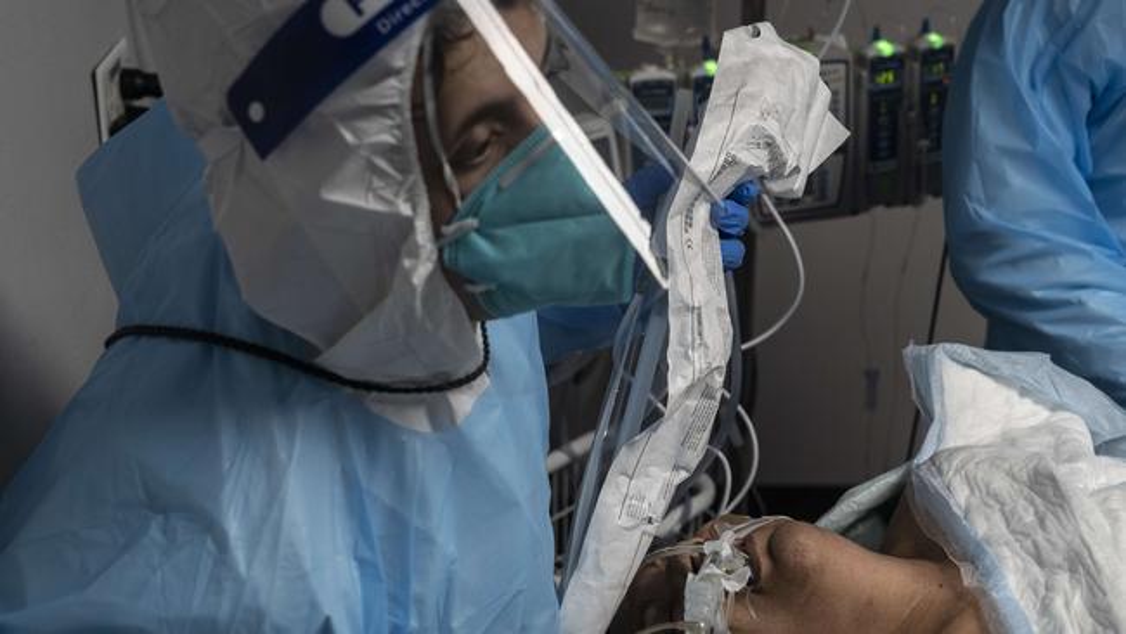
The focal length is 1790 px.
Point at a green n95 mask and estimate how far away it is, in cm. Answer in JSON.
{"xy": [537, 238], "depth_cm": 128.8}
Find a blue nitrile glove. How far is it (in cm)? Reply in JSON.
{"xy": [721, 212], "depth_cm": 144.6}
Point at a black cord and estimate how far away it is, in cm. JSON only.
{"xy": [293, 361], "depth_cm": 136.6}
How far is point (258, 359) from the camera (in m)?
1.37
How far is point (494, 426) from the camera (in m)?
1.46
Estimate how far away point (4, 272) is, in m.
1.67
